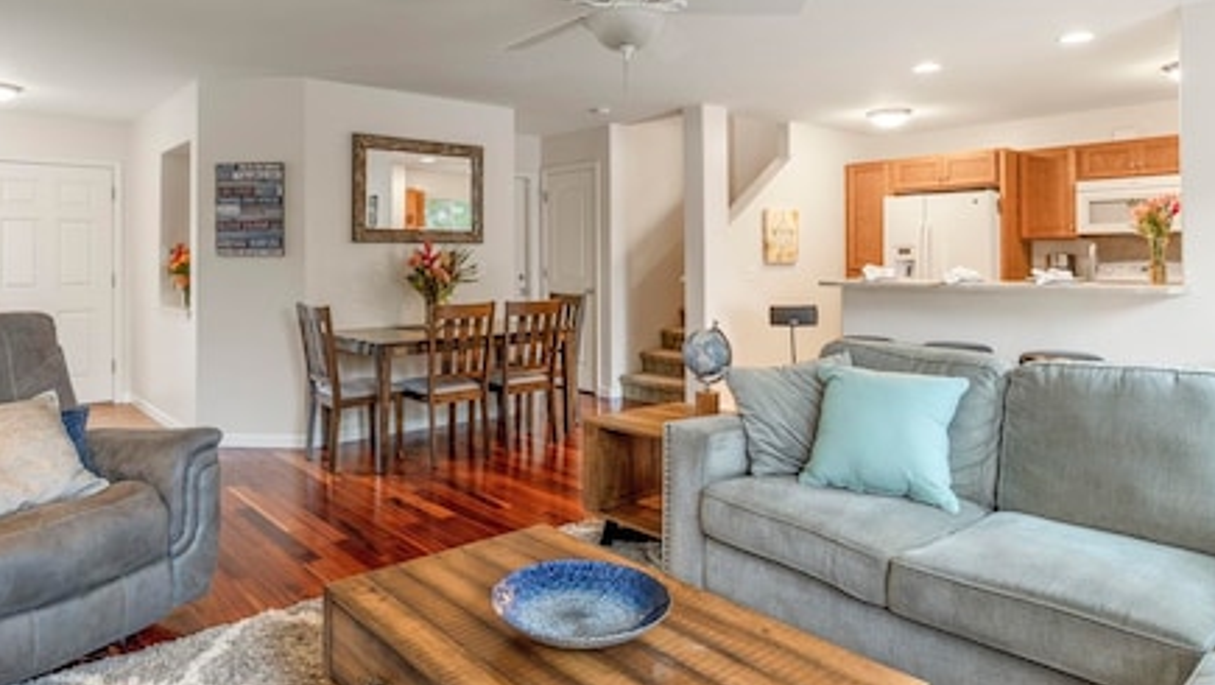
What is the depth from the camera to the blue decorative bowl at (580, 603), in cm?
178.0
